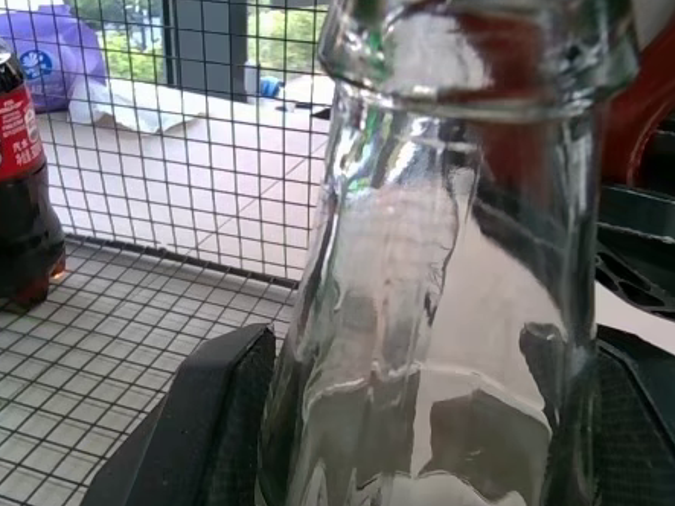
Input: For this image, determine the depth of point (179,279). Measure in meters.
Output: about 0.326 m
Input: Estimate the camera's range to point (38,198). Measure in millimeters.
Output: about 274 mm
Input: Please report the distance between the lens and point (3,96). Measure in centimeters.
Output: about 24.7 cm
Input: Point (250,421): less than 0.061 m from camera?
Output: no
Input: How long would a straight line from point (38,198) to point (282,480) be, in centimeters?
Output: about 24.2 cm
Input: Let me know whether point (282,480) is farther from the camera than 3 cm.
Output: yes
